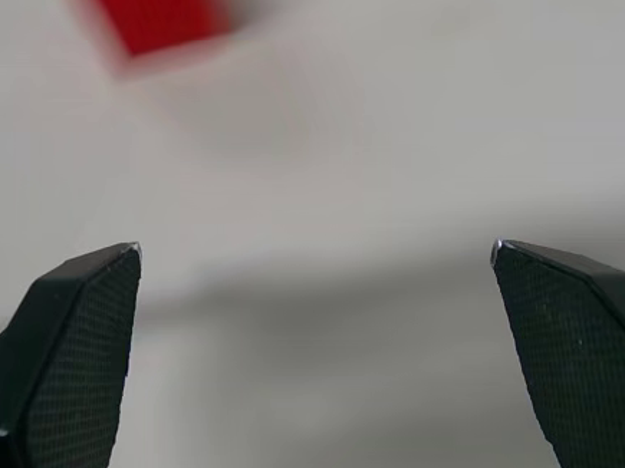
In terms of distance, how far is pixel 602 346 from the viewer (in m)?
0.07

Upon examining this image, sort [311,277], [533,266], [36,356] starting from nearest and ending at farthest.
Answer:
[36,356]
[533,266]
[311,277]

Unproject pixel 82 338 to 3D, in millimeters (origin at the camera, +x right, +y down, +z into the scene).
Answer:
(-29, 13, 71)

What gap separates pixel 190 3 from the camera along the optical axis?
13.4 centimetres

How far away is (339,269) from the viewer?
0.12m

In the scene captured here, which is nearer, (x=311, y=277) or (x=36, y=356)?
(x=36, y=356)

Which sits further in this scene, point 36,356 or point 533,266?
point 533,266

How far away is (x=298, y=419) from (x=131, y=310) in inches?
1.29

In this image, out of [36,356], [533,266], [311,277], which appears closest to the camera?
[36,356]

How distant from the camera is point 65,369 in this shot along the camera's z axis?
6.6 centimetres

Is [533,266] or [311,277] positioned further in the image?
[311,277]

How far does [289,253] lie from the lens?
4.84 inches

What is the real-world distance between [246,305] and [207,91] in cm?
5.9

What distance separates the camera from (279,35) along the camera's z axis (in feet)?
0.48

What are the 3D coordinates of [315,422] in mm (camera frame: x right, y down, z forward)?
(0, 31, 96)

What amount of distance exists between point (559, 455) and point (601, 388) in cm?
1.6

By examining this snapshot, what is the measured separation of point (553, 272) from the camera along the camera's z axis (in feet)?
0.28

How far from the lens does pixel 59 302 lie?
0.07m

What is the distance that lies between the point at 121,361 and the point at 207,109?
0.07 meters

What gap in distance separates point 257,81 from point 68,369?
96 mm

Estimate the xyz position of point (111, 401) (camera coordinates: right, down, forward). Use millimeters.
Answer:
(-29, 24, 82)

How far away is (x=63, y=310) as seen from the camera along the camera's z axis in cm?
6.9

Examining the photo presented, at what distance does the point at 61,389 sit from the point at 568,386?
0.217 ft
